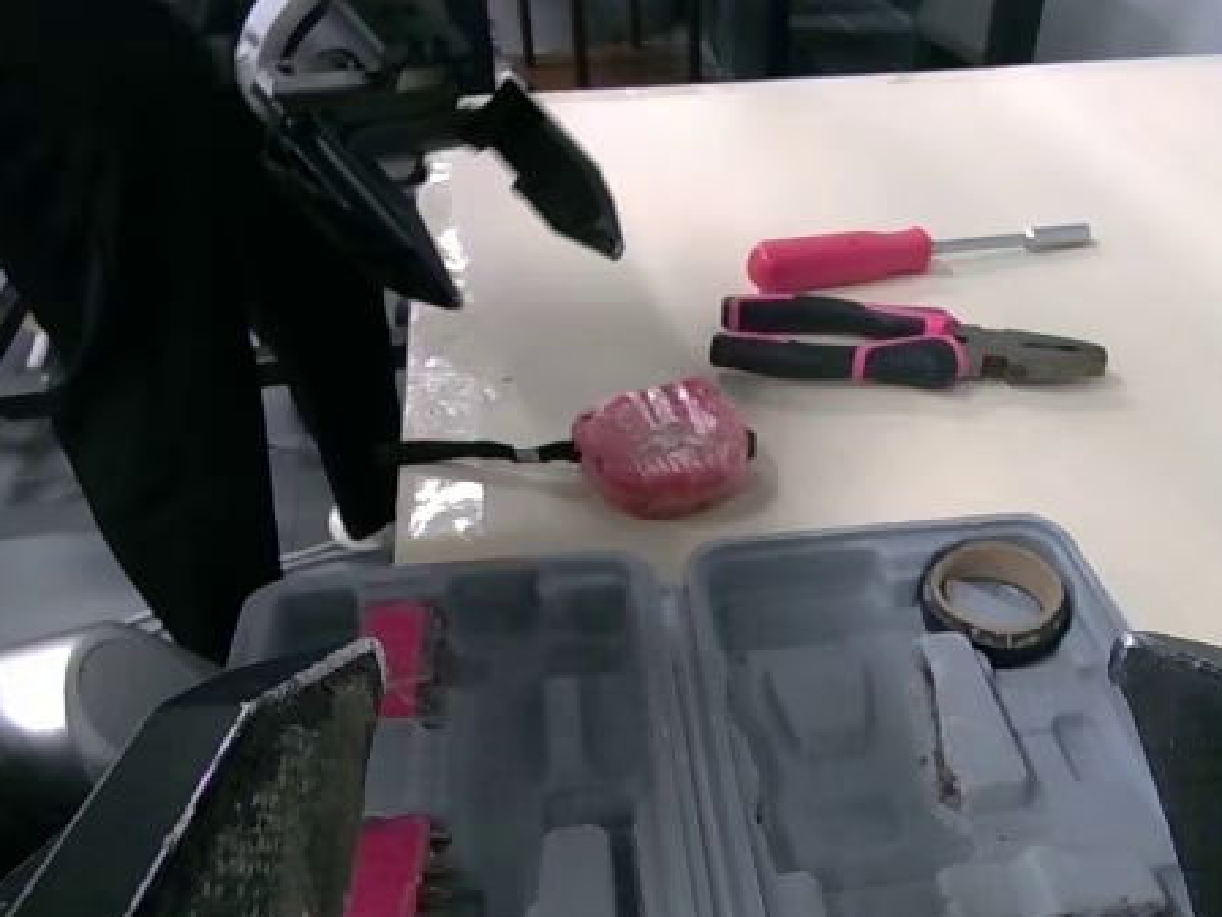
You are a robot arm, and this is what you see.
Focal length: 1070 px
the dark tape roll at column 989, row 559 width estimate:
42 mm
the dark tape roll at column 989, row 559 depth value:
317 mm
